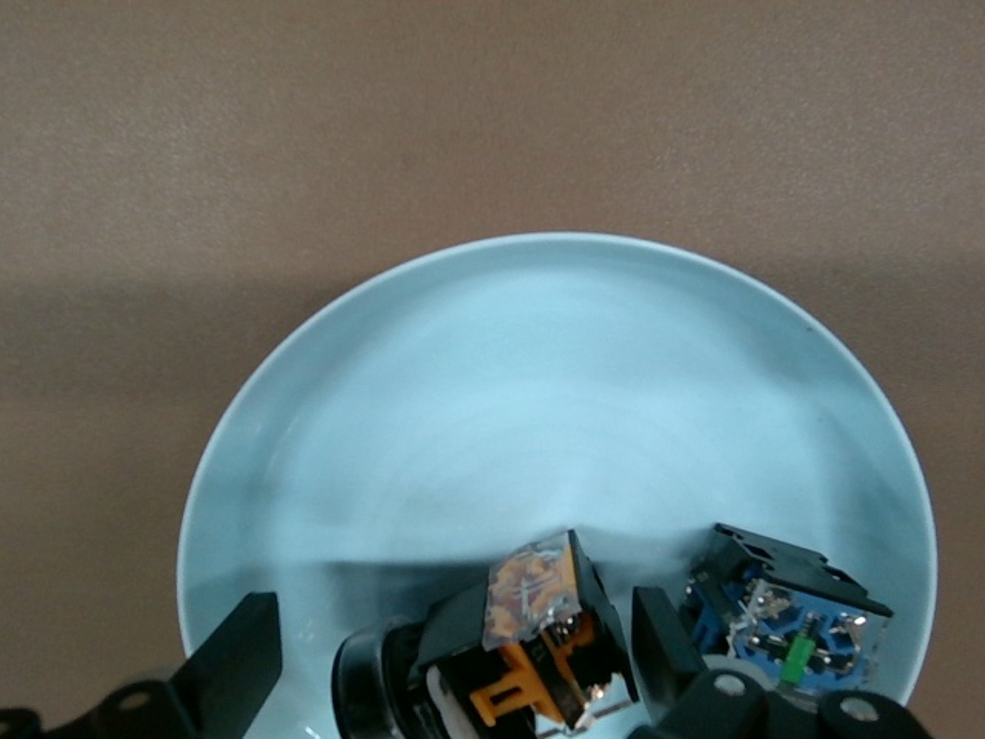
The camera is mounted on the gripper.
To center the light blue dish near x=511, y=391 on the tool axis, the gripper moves 1 centimeter to the right and 6 centimeters up.
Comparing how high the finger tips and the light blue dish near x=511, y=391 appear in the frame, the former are lower.
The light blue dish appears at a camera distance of 15 centimeters.
